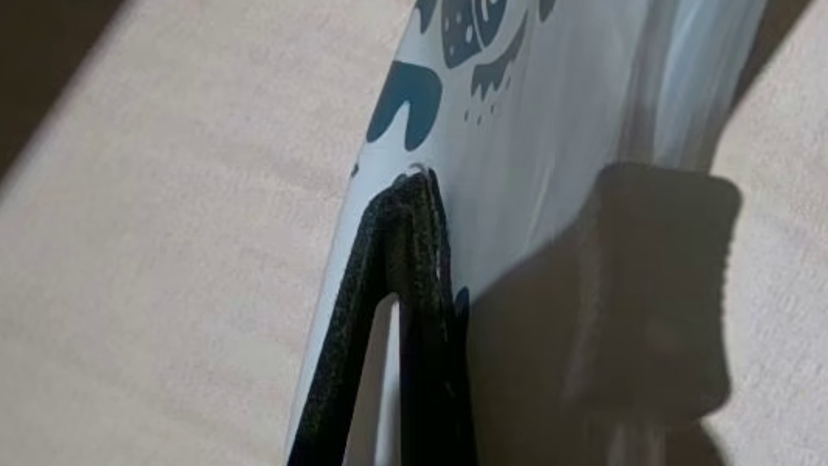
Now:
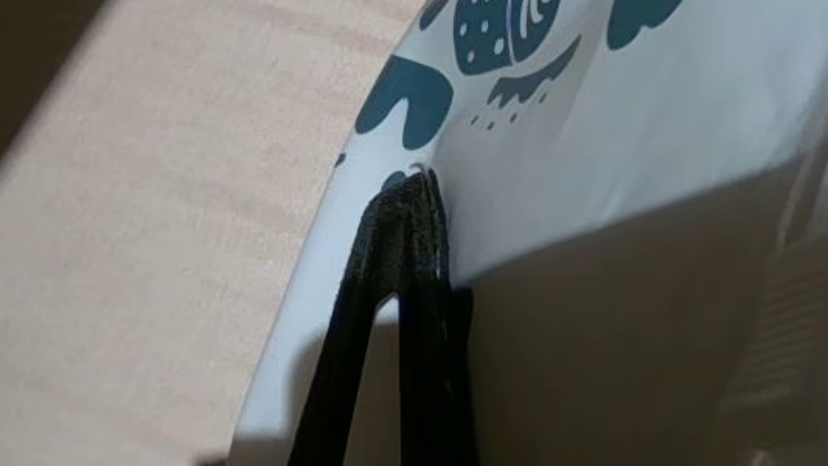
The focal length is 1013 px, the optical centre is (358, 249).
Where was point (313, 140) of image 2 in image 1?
[364, 101]
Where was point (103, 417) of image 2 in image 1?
[134, 391]
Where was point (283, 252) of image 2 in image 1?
[330, 219]
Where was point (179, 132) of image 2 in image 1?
[224, 93]
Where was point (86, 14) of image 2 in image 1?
out of view
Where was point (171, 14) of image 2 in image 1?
out of view
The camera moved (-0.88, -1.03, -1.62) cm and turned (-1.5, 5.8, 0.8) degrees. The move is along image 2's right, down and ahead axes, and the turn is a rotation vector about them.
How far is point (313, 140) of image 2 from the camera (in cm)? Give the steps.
Same point in image 1: (364, 101)
Lens distortion: small
Without the rotation = (364, 101) rotated by (1.5, -5.8, -0.8) degrees = (259, 74)
Disparity in y = 74 - 140 = -66 px
Pixels from centre = 74 - 249 = -175 px
Depth = (focal length * move down - pixels from centre * move ahead) / disparity = (1013 * (-1.03) - (-175) * (-1.62)) / (-66) = (-1043.39 - 283.5) / (-66) = -1326.89 / (-66) = 20.1 cm
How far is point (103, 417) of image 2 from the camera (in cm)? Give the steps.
Same point in image 1: (134, 391)
Lens distortion: small
Without the rotation = (134, 391) rotated by (1.5, -5.8, -0.8) degrees = (26, 372)
Disparity in x = 26 - 103 = -77 px
Pixels from centre = 26 - 358 = -332 px
Depth = (focal length * move right - pixels from centre * move ahead) / disparity = (1013 * (-0.88) - (-332) * (-1.62)) / (-77) = (-891.44 - 537.84) / (-77) = -1429.28 / (-77) = 18.6 cm
